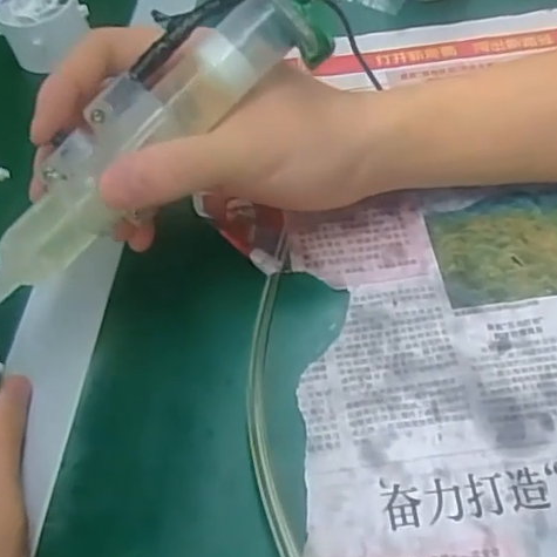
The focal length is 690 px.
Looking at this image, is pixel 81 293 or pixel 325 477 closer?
pixel 325 477

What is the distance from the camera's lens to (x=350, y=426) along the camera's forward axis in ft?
0.940

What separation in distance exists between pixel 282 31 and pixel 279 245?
0.109 m

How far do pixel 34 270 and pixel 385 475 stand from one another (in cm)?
15.9

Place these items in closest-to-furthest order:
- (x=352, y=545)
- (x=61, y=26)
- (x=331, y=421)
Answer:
(x=352, y=545) → (x=331, y=421) → (x=61, y=26)

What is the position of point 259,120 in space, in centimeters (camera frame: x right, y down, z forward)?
(-0.7, -6.3, 27.5)

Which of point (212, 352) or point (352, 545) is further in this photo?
point (212, 352)

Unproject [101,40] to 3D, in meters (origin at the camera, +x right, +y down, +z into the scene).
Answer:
(-0.069, -0.093, 0.271)

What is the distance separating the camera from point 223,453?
0.287 m

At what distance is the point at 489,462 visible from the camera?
27.4cm

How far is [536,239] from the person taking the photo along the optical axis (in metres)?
0.332

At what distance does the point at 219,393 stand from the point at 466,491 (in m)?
0.108

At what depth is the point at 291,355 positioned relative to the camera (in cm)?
30.7

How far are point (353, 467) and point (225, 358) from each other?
0.074 meters

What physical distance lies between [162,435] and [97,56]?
0.155 m

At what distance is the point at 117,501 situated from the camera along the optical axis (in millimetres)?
279

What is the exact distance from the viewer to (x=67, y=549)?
270 mm

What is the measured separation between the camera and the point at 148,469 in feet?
0.936

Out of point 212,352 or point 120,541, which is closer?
point 120,541

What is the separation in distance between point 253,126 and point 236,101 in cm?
1.2

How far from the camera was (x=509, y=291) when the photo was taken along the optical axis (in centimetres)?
31.7

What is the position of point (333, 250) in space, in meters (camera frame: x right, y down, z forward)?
(0.027, -0.014, 0.337)

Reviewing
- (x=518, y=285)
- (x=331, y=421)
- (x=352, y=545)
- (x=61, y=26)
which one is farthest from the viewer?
(x=61, y=26)
